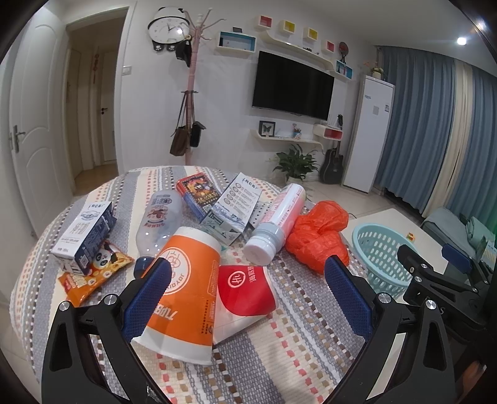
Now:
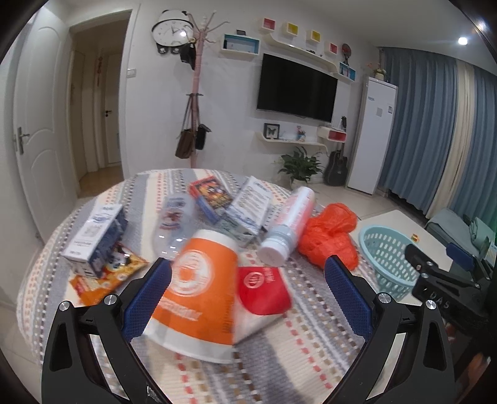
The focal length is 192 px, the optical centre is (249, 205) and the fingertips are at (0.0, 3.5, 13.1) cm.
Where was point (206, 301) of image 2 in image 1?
[183, 300]
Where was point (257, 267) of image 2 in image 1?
[241, 266]
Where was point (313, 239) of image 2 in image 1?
[301, 238]
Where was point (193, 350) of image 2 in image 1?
[171, 350]
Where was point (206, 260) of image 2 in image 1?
[185, 258]
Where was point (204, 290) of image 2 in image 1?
[182, 288]
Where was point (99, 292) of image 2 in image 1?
[85, 289]
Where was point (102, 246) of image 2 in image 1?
[88, 243]
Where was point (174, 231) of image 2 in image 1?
[159, 228]
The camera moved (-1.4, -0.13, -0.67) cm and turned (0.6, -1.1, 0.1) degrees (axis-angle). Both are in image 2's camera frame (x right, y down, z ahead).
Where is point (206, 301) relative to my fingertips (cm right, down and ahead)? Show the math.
In image 1: (183, 300)
Lens distortion: too large to triangulate
Depth ≈ 13.8 cm
Right of the camera ≈ -3.5 cm
Down from the camera ≈ 7.8 cm
From the fingertips = (right, down, depth) − fingertips = (-3.5, 7.8, 13.8) − (0.0, 3.5, 13.1) = (-3.5, 4.3, 0.7) cm
Between the fingers? no
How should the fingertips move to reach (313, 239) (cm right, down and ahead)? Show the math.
In image 1: (301, 238)
Lens distortion: small
With the camera's turn undone = (301, 238) rotated by (-0.6, 1.1, -0.1) degrees = (305, 240)
Shift in x = 305 − 313 = -8 px, too small to triangulate
Depth ≈ 24.6 cm
Right of the camera ≈ 8.7 cm
Down from the camera ≈ 4.6 cm
From the fingertips = (right, down, depth) − fingertips = (8.7, 4.6, 24.6) − (0.0, 3.5, 13.1) = (8.7, 1.1, 11.5) cm
Between the fingers? no
